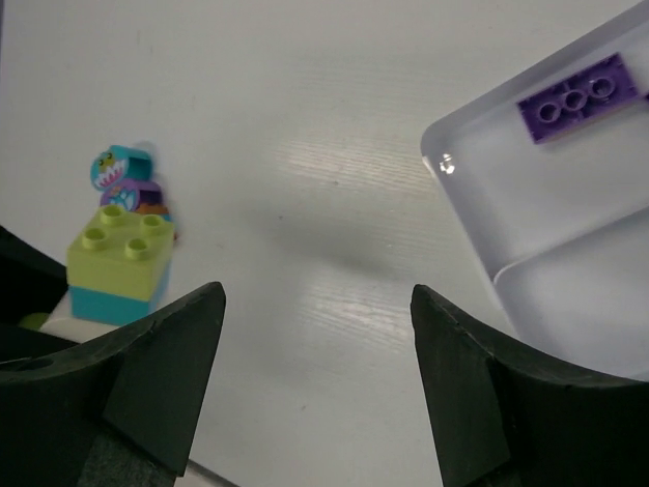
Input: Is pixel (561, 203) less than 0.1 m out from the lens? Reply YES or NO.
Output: NO
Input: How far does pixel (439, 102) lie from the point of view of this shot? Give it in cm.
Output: 31.3
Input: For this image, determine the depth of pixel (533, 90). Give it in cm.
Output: 27.3
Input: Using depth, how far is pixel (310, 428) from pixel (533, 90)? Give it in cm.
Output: 33.3
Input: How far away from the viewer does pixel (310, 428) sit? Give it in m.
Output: 0.376
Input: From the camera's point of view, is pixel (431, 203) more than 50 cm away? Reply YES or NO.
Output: NO
